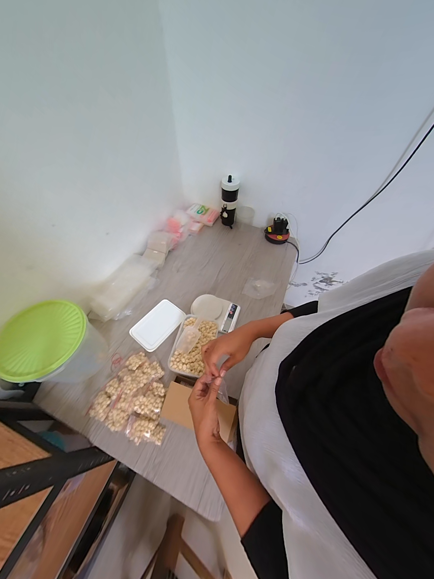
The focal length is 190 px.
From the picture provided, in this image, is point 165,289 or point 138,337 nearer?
point 138,337

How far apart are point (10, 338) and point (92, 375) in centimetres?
23.7

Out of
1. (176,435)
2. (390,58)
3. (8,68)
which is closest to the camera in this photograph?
(390,58)

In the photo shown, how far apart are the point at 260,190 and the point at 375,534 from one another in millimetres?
1003

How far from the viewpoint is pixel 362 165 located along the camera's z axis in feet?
2.48

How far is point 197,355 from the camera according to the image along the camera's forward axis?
592 mm

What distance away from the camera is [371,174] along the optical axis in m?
0.81

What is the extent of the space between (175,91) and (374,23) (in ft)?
2.24

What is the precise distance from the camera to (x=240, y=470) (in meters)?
0.35

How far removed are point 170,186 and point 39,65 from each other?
544mm

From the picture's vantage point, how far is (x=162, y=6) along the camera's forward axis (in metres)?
0.46

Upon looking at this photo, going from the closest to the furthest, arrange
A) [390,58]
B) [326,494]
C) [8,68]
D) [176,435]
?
[326,494], [390,58], [176,435], [8,68]

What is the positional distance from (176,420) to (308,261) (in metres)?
1.03

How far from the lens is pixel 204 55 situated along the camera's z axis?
51.2 cm

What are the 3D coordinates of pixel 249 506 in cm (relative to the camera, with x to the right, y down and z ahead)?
(5.4, 36.3, 31.8)

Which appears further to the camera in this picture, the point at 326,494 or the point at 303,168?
the point at 303,168

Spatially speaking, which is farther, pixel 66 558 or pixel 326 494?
pixel 66 558

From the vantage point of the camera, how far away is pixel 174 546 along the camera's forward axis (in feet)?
2.65

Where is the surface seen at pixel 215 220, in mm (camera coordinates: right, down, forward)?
(-8, -382, 1049)

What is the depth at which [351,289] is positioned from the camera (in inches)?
11.35

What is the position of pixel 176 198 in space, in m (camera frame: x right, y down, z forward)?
(-0.227, -0.510, 1.069)

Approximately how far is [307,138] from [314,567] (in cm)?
88.2

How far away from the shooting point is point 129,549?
917 mm
